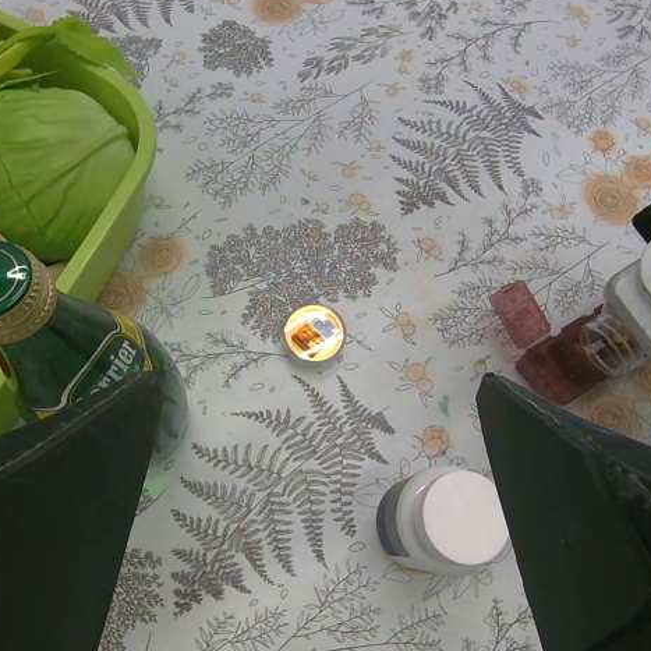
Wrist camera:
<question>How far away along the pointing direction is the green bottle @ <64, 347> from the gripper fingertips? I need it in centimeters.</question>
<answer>3.0 centimeters</answer>
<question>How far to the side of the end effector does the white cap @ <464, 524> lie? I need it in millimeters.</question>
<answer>right: 61 millimeters</answer>
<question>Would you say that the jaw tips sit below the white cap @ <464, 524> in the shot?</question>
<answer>no</answer>
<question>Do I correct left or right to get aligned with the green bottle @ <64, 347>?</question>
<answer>left</answer>
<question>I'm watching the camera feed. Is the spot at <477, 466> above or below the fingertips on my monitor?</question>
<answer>below</answer>
